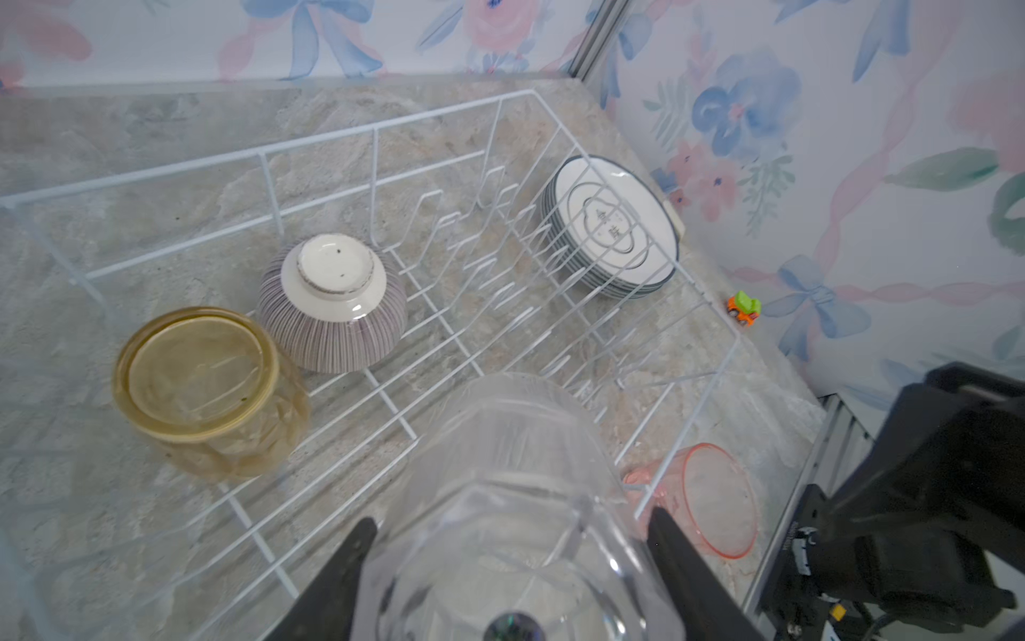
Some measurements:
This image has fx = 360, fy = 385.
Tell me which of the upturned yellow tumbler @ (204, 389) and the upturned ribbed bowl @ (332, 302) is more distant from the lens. It would be the upturned ribbed bowl.
